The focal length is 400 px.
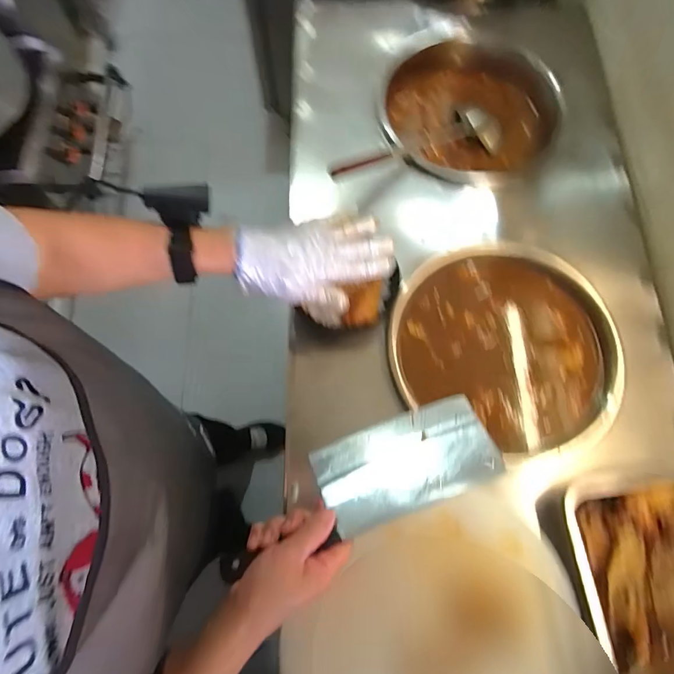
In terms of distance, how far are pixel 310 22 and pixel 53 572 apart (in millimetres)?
967

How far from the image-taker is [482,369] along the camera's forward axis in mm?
616

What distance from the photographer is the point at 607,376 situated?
0.608 meters

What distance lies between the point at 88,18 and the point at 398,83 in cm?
156.0

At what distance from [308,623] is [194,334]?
85.5cm

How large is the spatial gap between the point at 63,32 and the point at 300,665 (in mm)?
2053

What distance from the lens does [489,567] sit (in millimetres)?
539

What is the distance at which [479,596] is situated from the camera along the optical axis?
52.2 cm

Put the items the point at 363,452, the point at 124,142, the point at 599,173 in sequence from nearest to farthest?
the point at 363,452 → the point at 599,173 → the point at 124,142

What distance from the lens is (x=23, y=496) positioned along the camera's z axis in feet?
0.712

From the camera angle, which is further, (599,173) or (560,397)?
(599,173)

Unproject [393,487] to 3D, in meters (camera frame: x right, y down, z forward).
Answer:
(0.060, 0.158, 0.422)

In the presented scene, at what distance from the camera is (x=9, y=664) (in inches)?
7.19

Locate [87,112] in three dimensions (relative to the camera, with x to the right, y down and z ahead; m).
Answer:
(-0.937, -0.843, 1.502)

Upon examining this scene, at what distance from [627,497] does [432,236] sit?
528mm

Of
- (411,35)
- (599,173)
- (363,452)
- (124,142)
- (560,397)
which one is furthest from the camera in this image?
(124,142)

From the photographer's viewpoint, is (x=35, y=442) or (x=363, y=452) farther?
(x=363, y=452)

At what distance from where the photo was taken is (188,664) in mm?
330

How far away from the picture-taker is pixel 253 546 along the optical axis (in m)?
0.380

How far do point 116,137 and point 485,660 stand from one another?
2044 mm

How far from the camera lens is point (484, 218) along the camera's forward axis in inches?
29.08

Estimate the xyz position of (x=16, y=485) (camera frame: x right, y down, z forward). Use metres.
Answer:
(-0.173, 0.080, 0.216)
